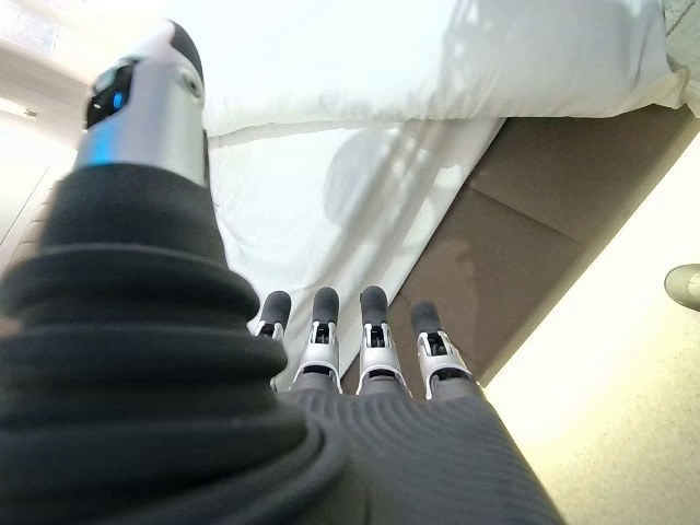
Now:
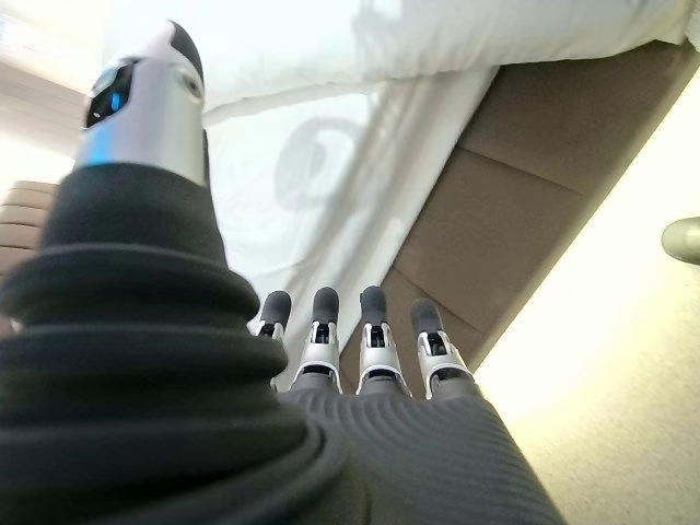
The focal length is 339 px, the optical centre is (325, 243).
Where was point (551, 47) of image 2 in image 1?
[554, 106]
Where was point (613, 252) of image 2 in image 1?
[615, 294]
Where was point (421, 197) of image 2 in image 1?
[429, 230]
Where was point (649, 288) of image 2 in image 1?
[649, 333]
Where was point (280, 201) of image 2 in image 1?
[296, 226]
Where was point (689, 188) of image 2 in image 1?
[692, 238]
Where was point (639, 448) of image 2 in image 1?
[631, 491]
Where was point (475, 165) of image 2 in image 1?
[481, 205]
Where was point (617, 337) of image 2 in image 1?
[616, 379]
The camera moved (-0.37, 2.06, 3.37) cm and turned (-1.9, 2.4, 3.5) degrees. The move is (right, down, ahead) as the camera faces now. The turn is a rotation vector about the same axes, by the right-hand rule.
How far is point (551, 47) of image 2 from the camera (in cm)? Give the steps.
Same point in image 1: (554, 106)
Lens distortion: too large to triangulate
Estimated depth ≈ 34.9 cm
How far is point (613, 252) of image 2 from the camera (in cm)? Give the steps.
Same point in image 1: (615, 294)
Lens distortion: too large to triangulate
Estimated depth ≈ 51.5 cm
